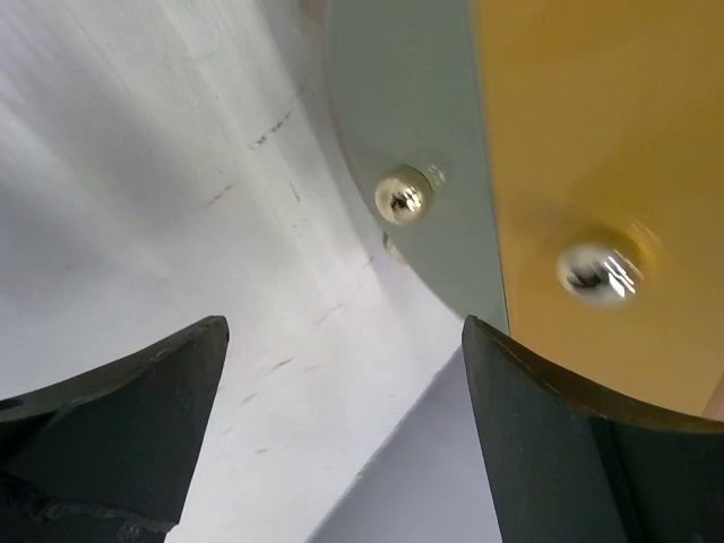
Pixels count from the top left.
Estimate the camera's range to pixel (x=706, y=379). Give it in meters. 0.142 meters.
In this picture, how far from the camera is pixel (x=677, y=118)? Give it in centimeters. 9.6 centimeters.
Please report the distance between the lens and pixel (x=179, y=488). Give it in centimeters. 11.4 centimeters.
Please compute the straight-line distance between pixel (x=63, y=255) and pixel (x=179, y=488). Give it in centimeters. 9.6 centimeters.
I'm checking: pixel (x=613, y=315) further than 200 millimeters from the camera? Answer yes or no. No.
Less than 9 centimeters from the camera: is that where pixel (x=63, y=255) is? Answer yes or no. No.
